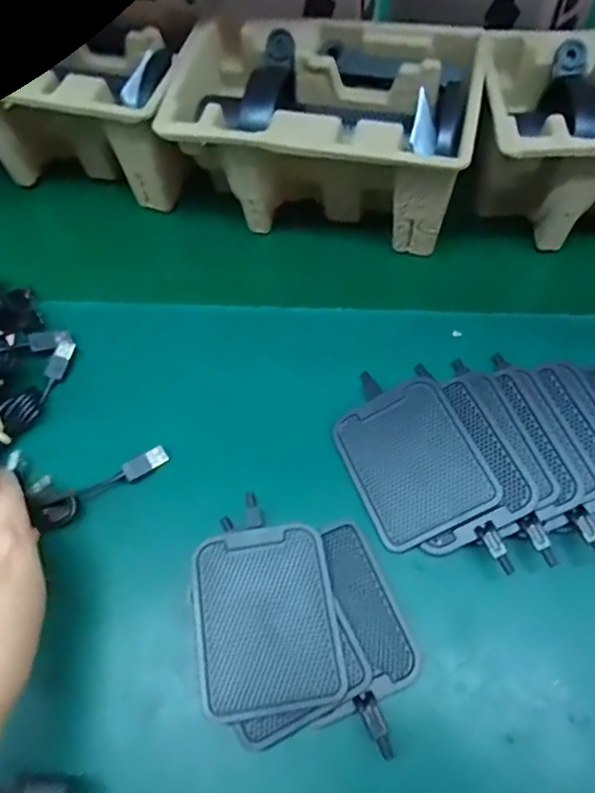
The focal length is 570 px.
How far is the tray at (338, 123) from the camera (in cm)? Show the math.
Endpoints: (152, 129), (477, 129)
Physical size ≈ 26.2 cm
Size in the image = 477 − 152 = 325 px
Depth = focal length × physical size ÷ size in the image = 570 × 26.2 ÷ 325 = 46.0 cm
